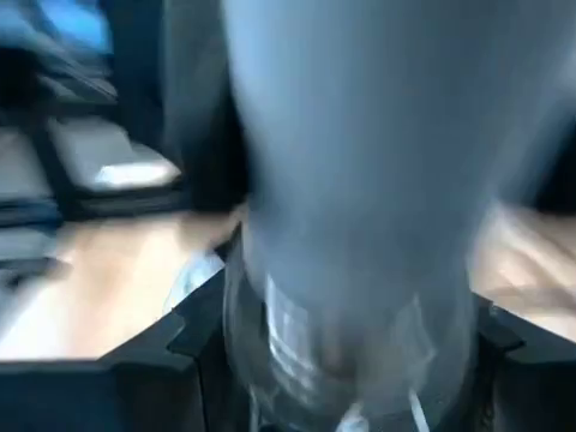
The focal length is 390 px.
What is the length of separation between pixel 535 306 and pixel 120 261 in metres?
0.43

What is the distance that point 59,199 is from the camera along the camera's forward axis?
1.655 feet

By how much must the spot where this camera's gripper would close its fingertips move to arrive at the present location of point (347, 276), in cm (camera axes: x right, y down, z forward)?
(0.0, -0.8, -4.0)

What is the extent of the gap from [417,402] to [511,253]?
409 mm

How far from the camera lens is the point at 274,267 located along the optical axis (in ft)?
0.24

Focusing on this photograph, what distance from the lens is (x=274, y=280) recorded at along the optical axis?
0.07 meters

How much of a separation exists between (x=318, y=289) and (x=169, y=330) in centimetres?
2.7

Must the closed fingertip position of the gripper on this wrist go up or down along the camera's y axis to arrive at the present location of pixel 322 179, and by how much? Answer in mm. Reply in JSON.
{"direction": "up", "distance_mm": 24}

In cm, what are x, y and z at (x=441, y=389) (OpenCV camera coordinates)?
(2.8, 3.2, 7.1)

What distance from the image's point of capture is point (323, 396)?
7.1 centimetres

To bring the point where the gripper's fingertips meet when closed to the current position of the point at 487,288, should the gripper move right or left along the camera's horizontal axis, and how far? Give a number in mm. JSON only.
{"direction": "right", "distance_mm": 182}

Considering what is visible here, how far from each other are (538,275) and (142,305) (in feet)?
1.29

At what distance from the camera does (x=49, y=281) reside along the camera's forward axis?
0.43m

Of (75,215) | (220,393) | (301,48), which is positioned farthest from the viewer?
(75,215)

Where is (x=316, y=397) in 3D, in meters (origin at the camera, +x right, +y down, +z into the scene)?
(0.005, 0.033, 0.071)

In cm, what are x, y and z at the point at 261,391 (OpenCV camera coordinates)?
(-0.5, 3.3, 7.1)

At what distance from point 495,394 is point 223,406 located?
46 millimetres

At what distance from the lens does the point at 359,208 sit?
0.06 meters

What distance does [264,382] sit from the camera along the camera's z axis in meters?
0.07

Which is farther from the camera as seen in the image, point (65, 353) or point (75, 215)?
point (75, 215)

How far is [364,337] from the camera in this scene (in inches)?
2.84

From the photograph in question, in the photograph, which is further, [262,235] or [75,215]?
[75,215]

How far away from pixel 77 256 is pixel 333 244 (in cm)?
47.9

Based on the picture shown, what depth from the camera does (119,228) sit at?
513 mm

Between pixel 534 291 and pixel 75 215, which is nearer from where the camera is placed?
pixel 534 291

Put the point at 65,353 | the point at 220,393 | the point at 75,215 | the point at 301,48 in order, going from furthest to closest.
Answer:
1. the point at 75,215
2. the point at 65,353
3. the point at 220,393
4. the point at 301,48

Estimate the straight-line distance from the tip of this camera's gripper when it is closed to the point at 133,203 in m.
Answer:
0.47
